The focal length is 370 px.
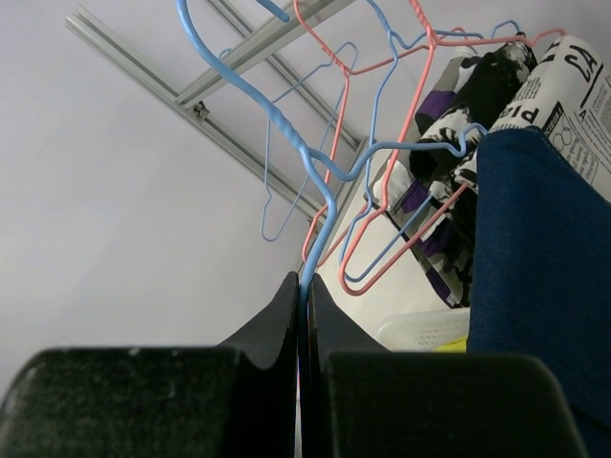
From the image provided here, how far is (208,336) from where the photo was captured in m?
0.936

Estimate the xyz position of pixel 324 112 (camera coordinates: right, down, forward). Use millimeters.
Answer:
(41, -343, 1072)

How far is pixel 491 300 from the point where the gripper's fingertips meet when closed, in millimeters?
149

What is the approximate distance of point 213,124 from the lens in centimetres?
80.6

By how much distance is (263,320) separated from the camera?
92mm

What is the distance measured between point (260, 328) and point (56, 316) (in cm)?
84.1

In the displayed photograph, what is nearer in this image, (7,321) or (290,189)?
(7,321)

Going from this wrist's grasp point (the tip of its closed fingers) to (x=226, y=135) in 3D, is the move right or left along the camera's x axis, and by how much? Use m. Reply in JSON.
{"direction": "left", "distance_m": 0.183}

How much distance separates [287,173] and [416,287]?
49.7cm

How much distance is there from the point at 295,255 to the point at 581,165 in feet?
2.478

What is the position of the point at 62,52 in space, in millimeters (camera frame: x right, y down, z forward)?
(-473, -344, 706)

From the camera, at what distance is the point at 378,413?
0.101 ft

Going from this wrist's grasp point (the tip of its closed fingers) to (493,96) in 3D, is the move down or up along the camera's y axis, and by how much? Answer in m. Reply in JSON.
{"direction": "up", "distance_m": 0.166}

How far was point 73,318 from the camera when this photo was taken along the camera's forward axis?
2.503 feet

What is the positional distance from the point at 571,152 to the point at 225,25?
814 mm

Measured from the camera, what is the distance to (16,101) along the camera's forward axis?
67.4cm

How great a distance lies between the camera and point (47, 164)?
71.1 cm

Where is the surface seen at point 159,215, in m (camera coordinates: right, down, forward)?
(-0.338, -0.037, 0.839)

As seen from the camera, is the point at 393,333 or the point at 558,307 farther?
the point at 393,333

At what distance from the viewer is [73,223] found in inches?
29.37

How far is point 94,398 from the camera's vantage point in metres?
0.032

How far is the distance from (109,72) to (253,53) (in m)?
0.432

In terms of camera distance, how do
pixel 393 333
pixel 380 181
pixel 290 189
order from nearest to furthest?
pixel 380 181 → pixel 393 333 → pixel 290 189

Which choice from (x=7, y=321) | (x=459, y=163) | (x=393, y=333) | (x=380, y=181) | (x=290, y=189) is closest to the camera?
(x=459, y=163)

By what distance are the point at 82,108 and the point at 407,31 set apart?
0.655 m

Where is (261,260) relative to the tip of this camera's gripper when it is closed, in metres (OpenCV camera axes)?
(-0.129, 0.062, 0.850)

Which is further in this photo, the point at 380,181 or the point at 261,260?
the point at 261,260
